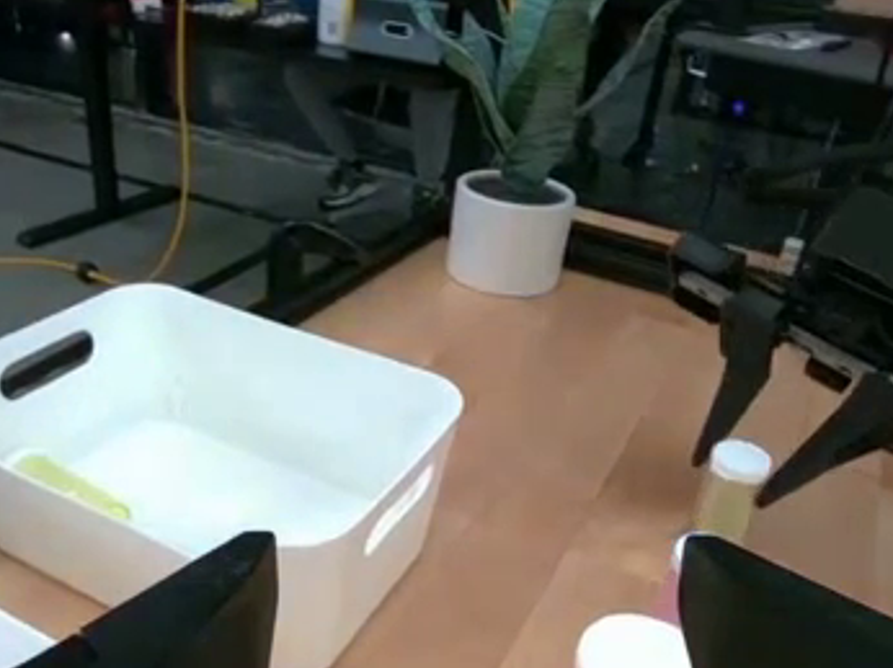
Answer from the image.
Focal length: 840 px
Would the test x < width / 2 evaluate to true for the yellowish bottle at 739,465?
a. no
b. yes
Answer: a. no
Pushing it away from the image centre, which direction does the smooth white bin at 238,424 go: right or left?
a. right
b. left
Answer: b. left
